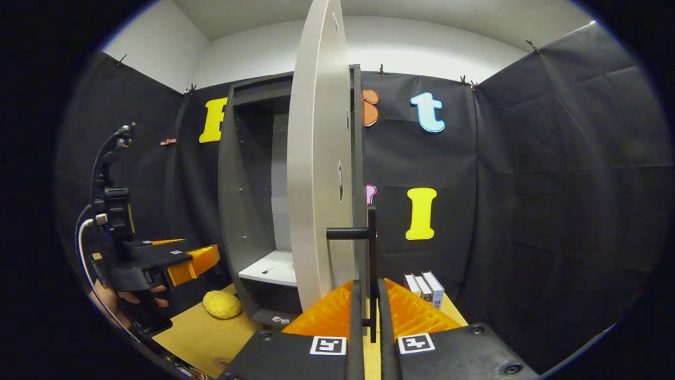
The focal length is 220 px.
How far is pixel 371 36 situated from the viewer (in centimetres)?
106.7

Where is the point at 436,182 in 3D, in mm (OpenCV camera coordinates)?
(528, -46, 1029)

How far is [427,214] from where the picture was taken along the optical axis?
103.4 cm

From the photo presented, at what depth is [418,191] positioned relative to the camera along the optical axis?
1.034 metres

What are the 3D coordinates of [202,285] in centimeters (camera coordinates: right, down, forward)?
(-76.1, 58.8, 85.6)

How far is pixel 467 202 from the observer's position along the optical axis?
1.019 metres

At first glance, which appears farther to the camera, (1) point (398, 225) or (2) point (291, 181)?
(1) point (398, 225)

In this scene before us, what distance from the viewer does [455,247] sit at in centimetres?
102.5

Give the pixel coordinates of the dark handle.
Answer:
(370, 252)

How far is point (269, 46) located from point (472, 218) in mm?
1772

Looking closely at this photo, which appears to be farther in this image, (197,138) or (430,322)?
(197,138)

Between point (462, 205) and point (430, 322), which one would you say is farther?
point (462, 205)

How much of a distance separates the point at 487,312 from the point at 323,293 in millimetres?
1267

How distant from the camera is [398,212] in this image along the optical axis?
1.041m

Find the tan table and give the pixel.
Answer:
[195,341]

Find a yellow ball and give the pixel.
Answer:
[222, 303]

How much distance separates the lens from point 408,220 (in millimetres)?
1040

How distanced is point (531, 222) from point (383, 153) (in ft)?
2.716

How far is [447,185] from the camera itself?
1025 mm

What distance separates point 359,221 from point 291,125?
376 mm
